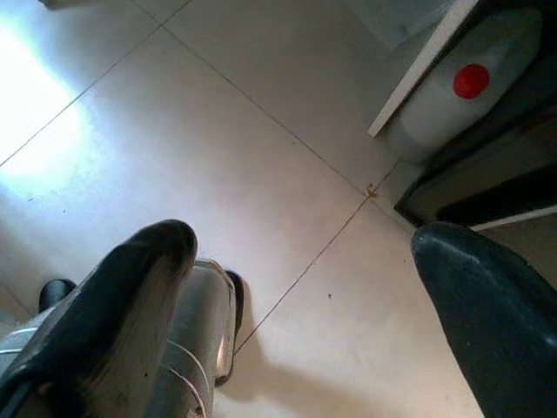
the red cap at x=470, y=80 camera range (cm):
49
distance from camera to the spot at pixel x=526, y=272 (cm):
7
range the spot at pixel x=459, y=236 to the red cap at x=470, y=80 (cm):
50
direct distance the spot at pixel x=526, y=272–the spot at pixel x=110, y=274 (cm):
8
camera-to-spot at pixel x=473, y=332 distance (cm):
8
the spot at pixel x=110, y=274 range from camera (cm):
7
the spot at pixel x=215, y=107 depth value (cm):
72
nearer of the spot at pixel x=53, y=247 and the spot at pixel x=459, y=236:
spot at pixel x=459, y=236
